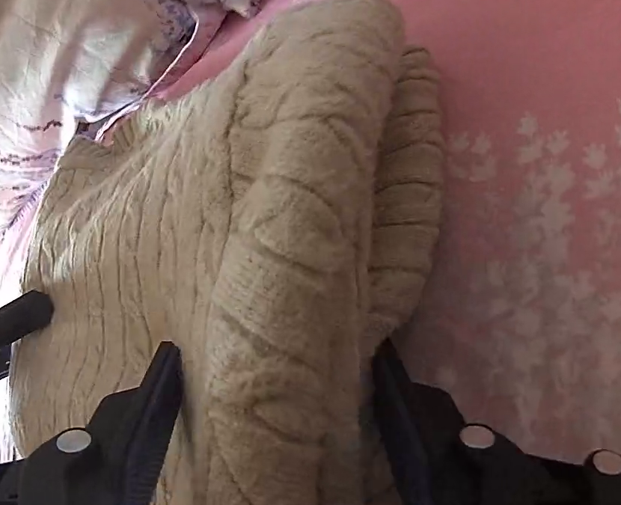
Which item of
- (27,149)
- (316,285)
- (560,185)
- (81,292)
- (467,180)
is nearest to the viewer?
(316,285)

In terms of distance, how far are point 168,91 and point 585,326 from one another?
252 mm

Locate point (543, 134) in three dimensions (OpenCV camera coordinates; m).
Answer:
(0.067, -0.033, 0.117)

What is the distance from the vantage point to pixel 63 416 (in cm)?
15.8

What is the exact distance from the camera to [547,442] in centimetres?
10.0

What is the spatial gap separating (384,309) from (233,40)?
0.19 metres

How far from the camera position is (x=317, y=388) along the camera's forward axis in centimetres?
8.7

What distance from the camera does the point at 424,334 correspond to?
0.13 metres

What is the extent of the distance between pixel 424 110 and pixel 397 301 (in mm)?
57

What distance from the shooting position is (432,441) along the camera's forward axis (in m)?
0.08

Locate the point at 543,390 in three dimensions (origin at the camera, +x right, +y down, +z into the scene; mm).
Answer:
(60, 36, 104)

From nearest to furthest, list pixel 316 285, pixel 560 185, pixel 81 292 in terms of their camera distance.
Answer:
pixel 316 285
pixel 560 185
pixel 81 292

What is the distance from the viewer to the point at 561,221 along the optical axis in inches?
4.32

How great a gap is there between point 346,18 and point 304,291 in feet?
0.26

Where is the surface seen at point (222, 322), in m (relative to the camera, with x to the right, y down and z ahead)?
(-0.018, 0.014, 0.093)

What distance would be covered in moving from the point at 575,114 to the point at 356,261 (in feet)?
0.25

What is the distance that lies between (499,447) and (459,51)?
0.12 meters

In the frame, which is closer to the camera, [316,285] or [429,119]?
[316,285]

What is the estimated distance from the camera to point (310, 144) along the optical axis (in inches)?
3.99

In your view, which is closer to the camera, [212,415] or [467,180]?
[212,415]

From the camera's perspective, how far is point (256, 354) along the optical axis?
0.09 m

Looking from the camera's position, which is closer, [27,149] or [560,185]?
[560,185]

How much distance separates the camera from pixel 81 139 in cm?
25.9
